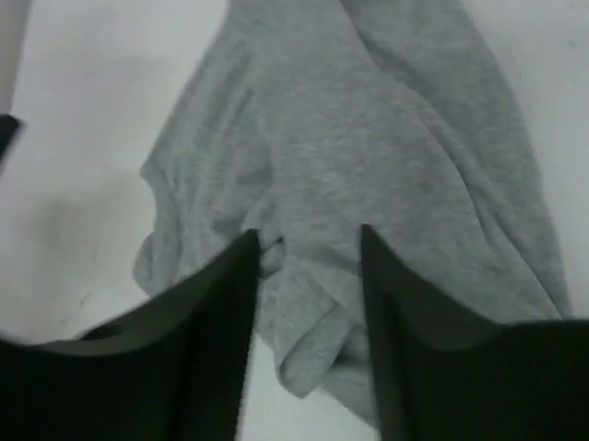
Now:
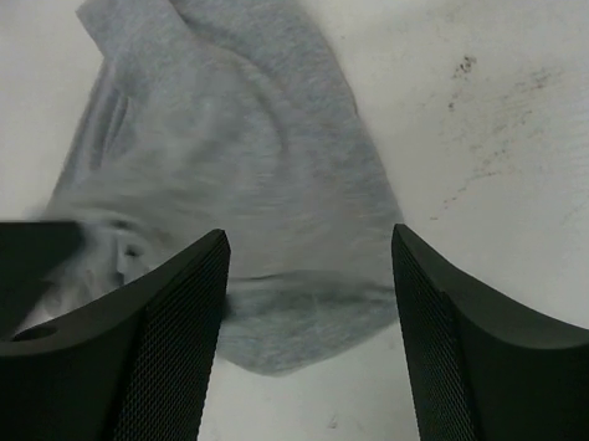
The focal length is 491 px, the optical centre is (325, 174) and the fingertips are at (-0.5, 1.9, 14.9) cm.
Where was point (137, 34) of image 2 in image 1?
[304, 45]
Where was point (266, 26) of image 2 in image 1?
[456, 70]
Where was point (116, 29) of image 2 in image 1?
[272, 27]
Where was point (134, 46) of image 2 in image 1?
[299, 59]
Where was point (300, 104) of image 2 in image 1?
[483, 168]
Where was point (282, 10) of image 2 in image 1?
[479, 56]
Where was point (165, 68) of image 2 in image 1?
[331, 93]
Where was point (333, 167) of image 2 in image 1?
[517, 248]
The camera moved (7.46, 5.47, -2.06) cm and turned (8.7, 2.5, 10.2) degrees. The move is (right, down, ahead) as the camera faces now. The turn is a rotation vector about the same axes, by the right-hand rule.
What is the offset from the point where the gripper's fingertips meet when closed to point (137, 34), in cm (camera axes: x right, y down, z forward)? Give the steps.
Match in image 1: (304, 45)
Lens distortion: small
With the camera's turn undone = (304, 45) rotated by (-8.7, -2.5, -10.2) degrees = (268, 129)
Disparity in x = 268 − 137 = 131 px
Pixels from centre = 268 − 325 = -57 px
Depth = (focal length × move right − pixels from centre × move ahead) ÷ disparity = (491 × 7.46 − (-57) × (-2.06)) ÷ 131 = (3662.86 − 117.42) ÷ 131 = 3545.44 ÷ 131 = 27.1 cm
Right of the camera = (x − centre x) × depth ÷ focal length = (137 − 325) × 27.1 ÷ 491 = -10.4 cm
Down from the camera = (y − centre y) × depth ÷ focal length = (34 − 174) × 27.1 ÷ 491 = -7.7 cm
From the fingertips = (right, down, depth) − fingertips = (-10.4, -7.7, 27.1) − (-0.5, 1.9, 14.9) = (-9.9, -9.6, 12.2) cm
Between the fingers? no
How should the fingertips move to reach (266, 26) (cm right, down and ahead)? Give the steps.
Match in image 1: (456, 70)
Lens distortion: small
With the camera's turn undone = (456, 70) rotated by (-8.7, -2.5, -10.2) degrees = (417, 127)
Disparity in x = 417 − 266 = 151 px
Pixels from centre = 417 − 325 = 92 px
Depth = (focal length × move right − pixels from centre × move ahead) ÷ disparity = (491 × 7.46 − 92 × (-2.06)) ÷ 151 = (3662.86 − (-189.52)) ÷ 151 = 3852.38 ÷ 151 = 25.5 cm
Right of the camera = (x − centre x) × depth ÷ focal length = (266 − 325) × 25.5 ÷ 491 = -3.1 cm
Down from the camera = (y − centre y) × depth ÷ focal length = (26 − 174) × 25.5 ÷ 491 = -7.7 cm
From the fingertips = (right, down, depth) − fingertips = (-3.1, -7.7, 25.5) − (-0.5, 1.9, 14.9) = (-2.6, -9.6, 10.6) cm
Between the fingers? no
